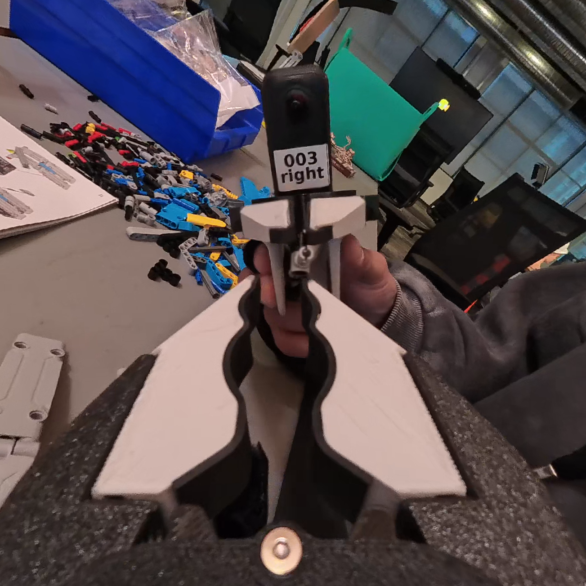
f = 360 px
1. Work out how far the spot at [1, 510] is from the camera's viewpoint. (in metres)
About 0.057 m.
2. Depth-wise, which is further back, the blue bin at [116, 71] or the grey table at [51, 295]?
The more distant is the blue bin.
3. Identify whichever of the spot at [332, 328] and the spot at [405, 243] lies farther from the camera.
The spot at [405, 243] lies farther out.
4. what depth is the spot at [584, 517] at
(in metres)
Its depth is about 0.204 m.
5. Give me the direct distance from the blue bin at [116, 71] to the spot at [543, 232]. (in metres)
It comes to 1.224 m.
